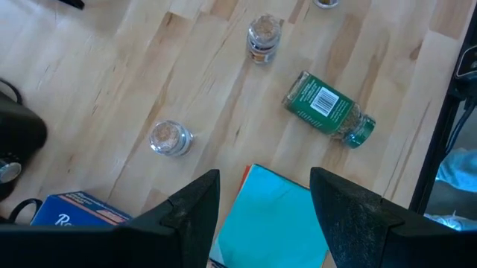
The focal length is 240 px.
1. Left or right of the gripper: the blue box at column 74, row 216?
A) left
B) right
A)
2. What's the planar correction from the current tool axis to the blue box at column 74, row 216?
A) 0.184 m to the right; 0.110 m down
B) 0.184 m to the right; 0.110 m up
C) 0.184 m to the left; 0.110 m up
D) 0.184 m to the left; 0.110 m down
D)
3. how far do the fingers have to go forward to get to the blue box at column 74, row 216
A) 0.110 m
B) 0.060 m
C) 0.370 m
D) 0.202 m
A)
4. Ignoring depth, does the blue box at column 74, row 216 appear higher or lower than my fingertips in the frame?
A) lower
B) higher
A)
